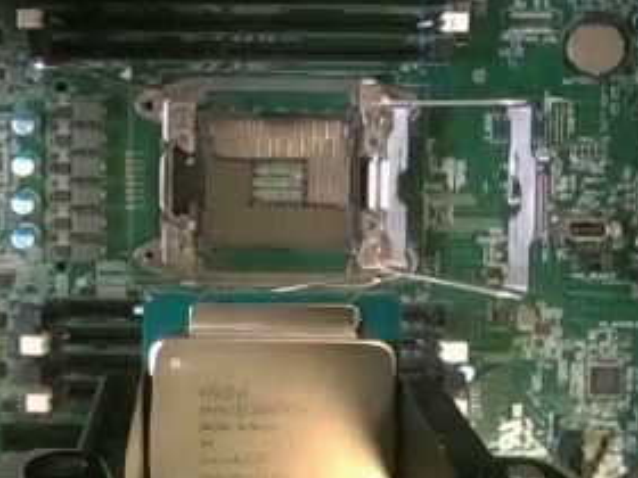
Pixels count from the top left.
Please estimate how far point [135, 415] lies from the cpu near [272, 440]. Tell me briefly.
Roughly 0.9 in in a straight line.
Pick the nearer of point [381, 194] and point [192, 404]. Answer in a sentence.
The nearer one is point [192, 404].
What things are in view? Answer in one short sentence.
A green motherboard with an open CPU socket, memory slots, capacitors and a coin cell battery, plus a CPU held by a black gripper.
How far from the camera would you say point [121, 26] is? Tell me briefly.
Maybe 12.4 in.
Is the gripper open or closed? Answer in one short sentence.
The gripper is closed on the object it is holding.
How much farther into the scene does point [33, 374] lie than the cpu near [272, 440]? Answer in a sentence.
I'd say 7.3 in.
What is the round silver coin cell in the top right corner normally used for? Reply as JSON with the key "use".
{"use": "powering the board's clock and keeping its settings when the main power is off"}
